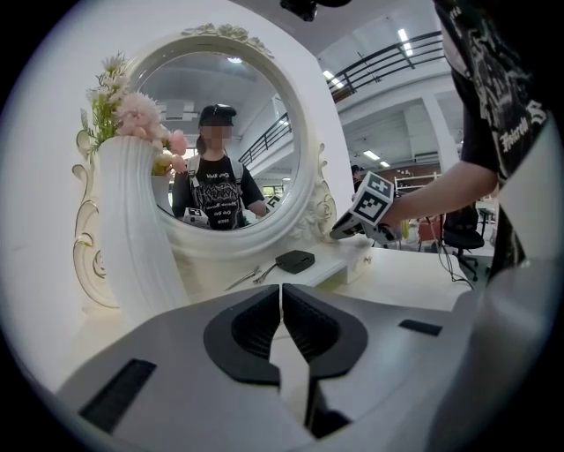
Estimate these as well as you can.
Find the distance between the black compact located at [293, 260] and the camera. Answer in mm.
Depth: 263 mm.
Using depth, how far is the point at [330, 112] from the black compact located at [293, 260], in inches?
Straight line: 28.4 in.
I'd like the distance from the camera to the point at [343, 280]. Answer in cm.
The point at [343, 280] sits about 31.1 cm away.
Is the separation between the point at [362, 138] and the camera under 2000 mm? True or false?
False.
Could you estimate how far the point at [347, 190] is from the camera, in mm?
563 mm or so.
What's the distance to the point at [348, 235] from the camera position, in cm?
The point at [348, 235] sits about 32.2 cm away.
